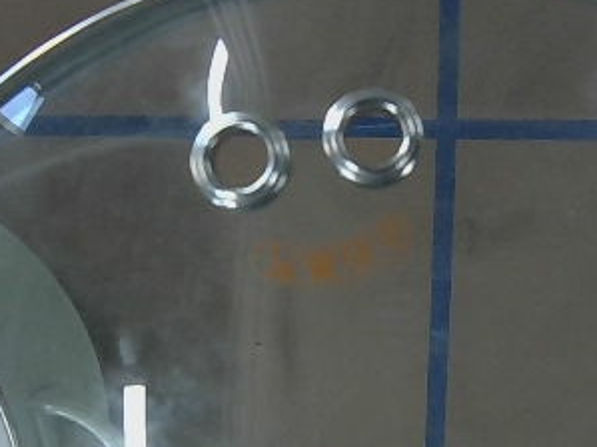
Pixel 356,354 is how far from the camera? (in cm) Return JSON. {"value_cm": 44.6}
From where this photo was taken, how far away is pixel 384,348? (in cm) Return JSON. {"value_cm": 44.8}
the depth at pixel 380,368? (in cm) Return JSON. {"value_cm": 44.9}
